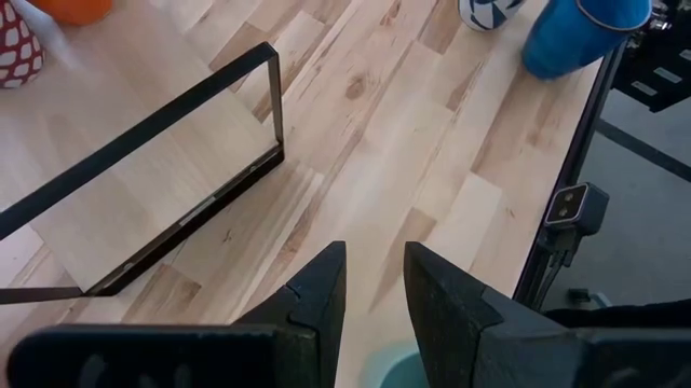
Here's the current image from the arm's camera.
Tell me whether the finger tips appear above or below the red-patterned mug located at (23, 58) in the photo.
Below.

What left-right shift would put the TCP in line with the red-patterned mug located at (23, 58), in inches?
11 to the left

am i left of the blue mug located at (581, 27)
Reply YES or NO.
YES.

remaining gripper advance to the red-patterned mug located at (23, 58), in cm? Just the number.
22

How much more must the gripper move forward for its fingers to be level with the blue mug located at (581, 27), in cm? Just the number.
29

